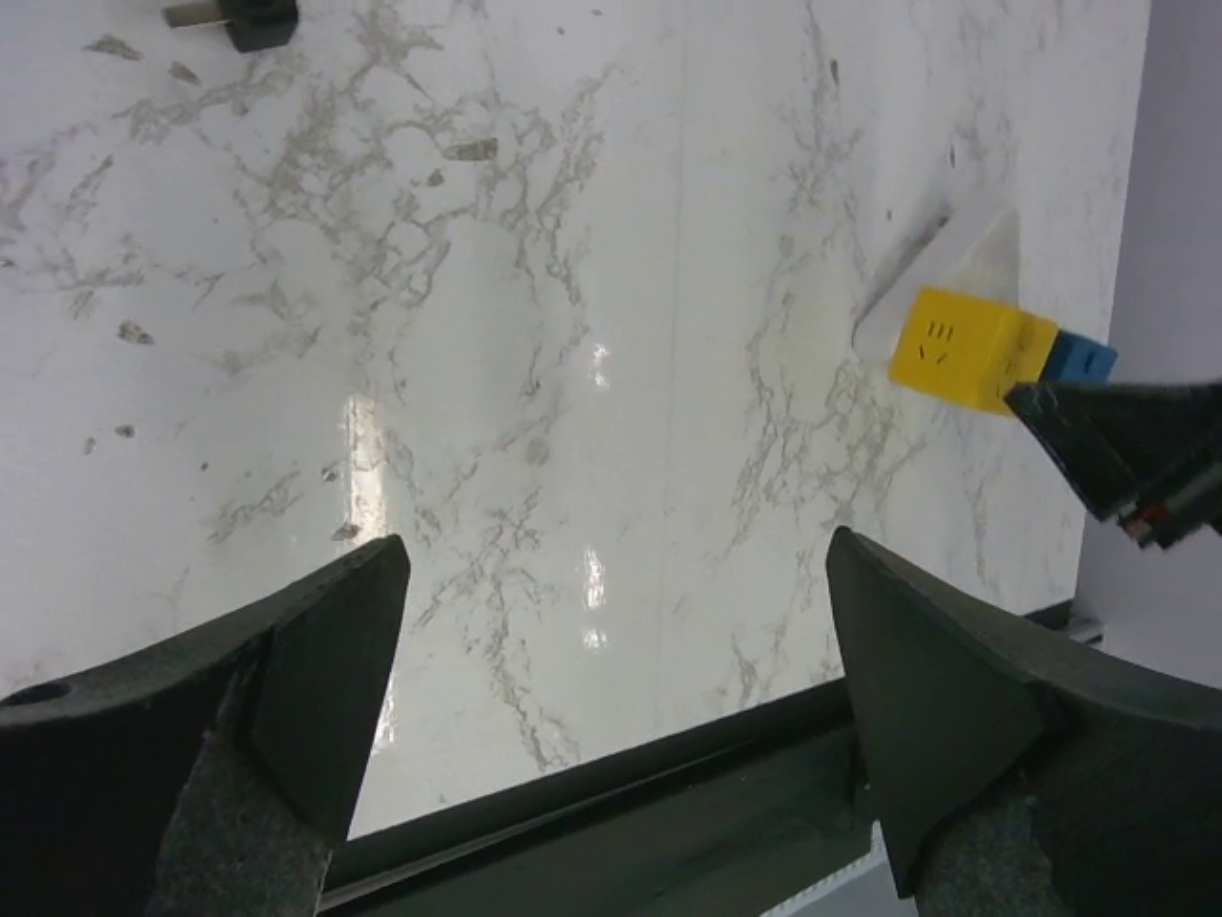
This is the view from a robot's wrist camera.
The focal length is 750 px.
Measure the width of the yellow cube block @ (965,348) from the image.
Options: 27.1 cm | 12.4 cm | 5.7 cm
5.7 cm
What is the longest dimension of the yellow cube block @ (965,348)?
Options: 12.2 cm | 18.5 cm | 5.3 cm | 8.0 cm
8.0 cm
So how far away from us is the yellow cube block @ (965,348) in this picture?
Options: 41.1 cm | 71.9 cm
41.1 cm
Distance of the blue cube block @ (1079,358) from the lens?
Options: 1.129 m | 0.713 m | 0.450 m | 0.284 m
0.450 m
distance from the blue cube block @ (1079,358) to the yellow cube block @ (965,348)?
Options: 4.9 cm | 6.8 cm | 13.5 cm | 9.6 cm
9.6 cm
